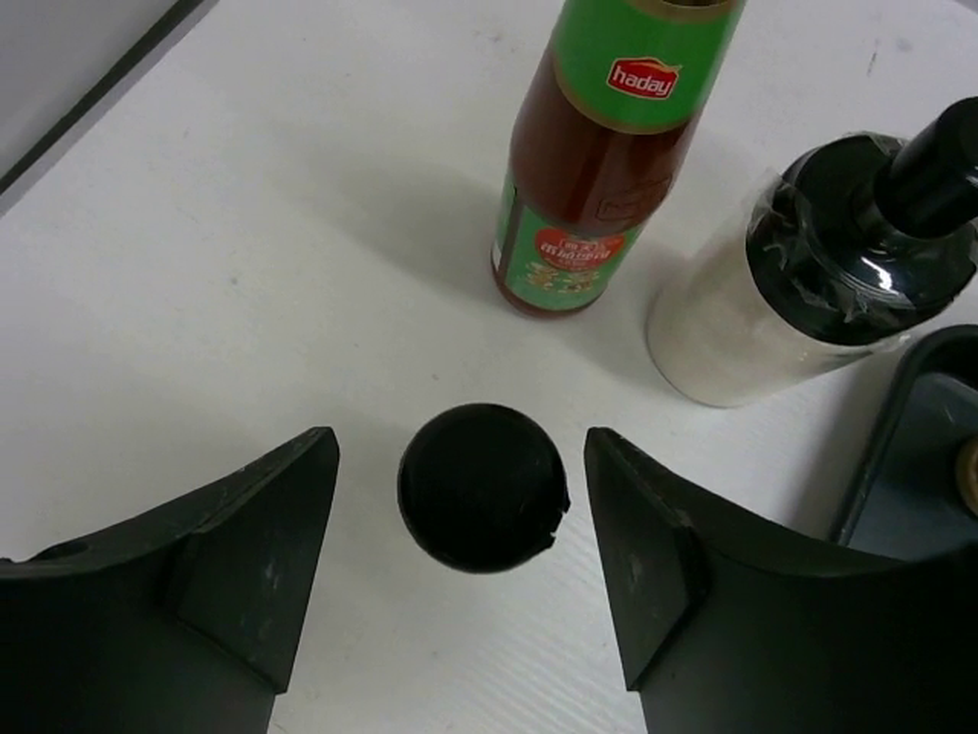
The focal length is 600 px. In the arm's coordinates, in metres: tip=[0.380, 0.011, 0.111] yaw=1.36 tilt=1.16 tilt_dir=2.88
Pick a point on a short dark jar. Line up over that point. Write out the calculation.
Short dark jar: pixel (483, 487)
Going straight down, the gripper lands at: (458, 442)
Error right in the image ≈ 0.005 m
Error up in the image ≈ -0.011 m
Image right, in the arm's axes = (cos(yaw), sin(yaw)) = (cos(1.36), sin(1.36)) = (0.209, 0.978)
Image up, in the arm's axes = (-sin(yaw), cos(yaw)) = (-0.978, 0.209)
Move = error right · image right + error up · image up = 0.005 · (0.209, 0.978) + (-0.011) · (-0.978, 0.209) = (0.012, 0.003) m
New position = tip + move = (0.380, 0.011) + (0.012, 0.003) = (0.392, 0.014) m
Distance to move = √(0.012² + 0.003²) = 0.012 m
Lined up before the move (within 0.02 m)? 0.012 < 0.02, so yes
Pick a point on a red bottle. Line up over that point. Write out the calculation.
Red bottle: pixel (596, 168)
Going straight down, the gripper lands at: (458, 442)
Error right in the image ≈ 0.037 m
Error up in the image ≈ 0.072 m
Image right, in the arm's axes = (cos(yaw), sin(yaw)) = (cos(1.36), sin(1.36)) = (0.209, 0.978)
Image up, in the arm's axes = (-sin(yaw), cos(yaw)) = (-0.978, 0.209)
Move = error right · image right + error up · image up = 0.037 · (0.209, 0.978) + 0.072 · (-0.978, 0.209) = (-0.063, 0.051) m
New position = tip + move = (0.380, 0.011) + (-0.063, 0.051) = (0.317, 0.062) m
Distance to move = √((-0.063)² + 0.051²) = 0.081 m
Lined up before the move (within 0.02 m)? 0.081 ≥ 0.02, so no
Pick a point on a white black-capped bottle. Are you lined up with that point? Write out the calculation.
White black-capped bottle: pixel (787, 291)
Going straight down, the gripper lands at: (458, 442)
Error right in the image ≈ 0.094 m
Error up in the image ≈ 0.045 m
Image right, in the arm's axes = (cos(yaw), sin(yaw)) = (cos(1.36), sin(1.36)) = (0.209, 0.978)
Image up, in the arm's axes = (-sin(yaw), cos(yaw)) = (-0.978, 0.209)
Move = error right · image right + error up · image up = 0.094 · (0.209, 0.978) + 0.045 · (-0.978, 0.209) = (-0.024, 0.101) m
New position = tip + move = (0.380, 0.011) + (-0.024, 0.101) = (0.356, 0.112) m
Distance to move = √((-0.024)² + 0.101²) = 0.104 m
Lined up (within 0.02 m)? 0.104 ≥ 0.02, so no
